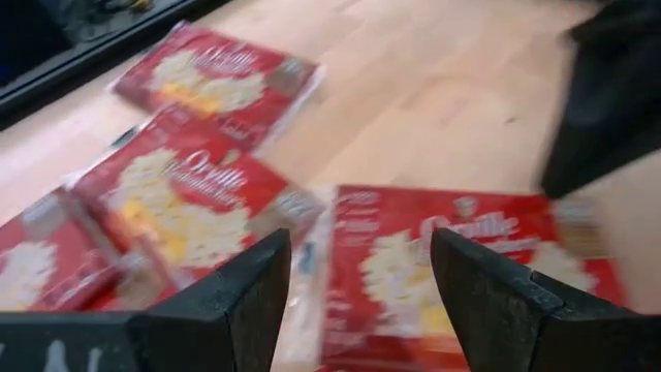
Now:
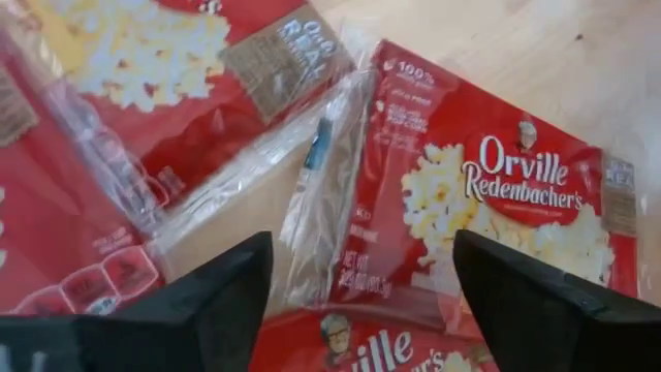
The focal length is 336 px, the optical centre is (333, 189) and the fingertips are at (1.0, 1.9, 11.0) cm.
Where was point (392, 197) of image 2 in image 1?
[355, 277]
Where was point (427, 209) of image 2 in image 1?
[383, 280]
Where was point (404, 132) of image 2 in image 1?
[359, 235]
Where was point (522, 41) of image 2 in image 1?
[458, 142]
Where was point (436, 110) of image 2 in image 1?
[383, 213]
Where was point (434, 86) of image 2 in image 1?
[379, 199]
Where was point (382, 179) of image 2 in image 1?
[348, 267]
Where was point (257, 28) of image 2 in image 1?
[264, 206]
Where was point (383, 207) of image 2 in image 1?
[350, 285]
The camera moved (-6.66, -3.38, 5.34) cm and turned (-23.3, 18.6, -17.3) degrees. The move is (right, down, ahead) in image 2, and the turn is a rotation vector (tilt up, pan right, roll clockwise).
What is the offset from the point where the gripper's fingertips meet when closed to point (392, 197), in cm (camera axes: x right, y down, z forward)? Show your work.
Match in image 1: (355, 277)
Lens distortion: small
Corrected for the turn = (355, 277) rotated by (23.3, -18.6, 17.3) degrees = (238, 125)
Shift in x = 238 - 392 = -154 px
Pixels from centre = 238 - 333 = -95 px
Depth = (focal length * move right - pixels from centre * move ahead) / shift = (336 * (-6.66) - (-95) * 5.34) / (-154) = (-2237.76 - (-507.3)) / (-154) = -1730.46 / (-154) = 11.2 cm
Right of the camera = (x - centre x) * depth / focal length = (392 - 333) * 11.2 / 336 = 2.0 cm
Down from the camera = (y - centre y) * depth / focal length = (197 - 189) * 11.2 / 336 = 0.3 cm
Offset = (right, down, depth) - fingertips = (2.0, 0.3, 11.2) - (1.0, 1.9, 11.0) = (1.0, -1.6, 0.2) cm
If I closed now, would that point be between the fingertips? maybe
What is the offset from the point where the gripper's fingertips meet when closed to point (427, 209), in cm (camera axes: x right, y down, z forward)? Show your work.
Match in image 1: (383, 280)
Lens distortion: small
Corrected for the turn = (383, 280) rotated by (23.3, -18.6, 17.3) degrees = (265, 136)
Shift in x = 265 - 427 = -162 px
Pixels from centre = 265 - 333 = -68 px
Depth = (focal length * move right - pixels from centre * move ahead) / shift = (336 * (-6.66) - (-68) * 5.34) / (-162) = (-2237.76 - (-363.12)) / (-162) = -1874.64 / (-162) = 11.6 cm
Right of the camera = (x - centre x) * depth / focal length = (427 - 333) * 11.6 / 336 = 3.2 cm
Down from the camera = (y - centre y) * depth / focal length = (209 - 189) * 11.6 / 336 = 0.7 cm
Offset = (right, down, depth) - fingertips = (3.2, 0.7, 11.6) - (1.0, 1.9, 11.0) = (2.2, -1.2, 0.6) cm
If I closed now, would that point be between the fingertips? maybe
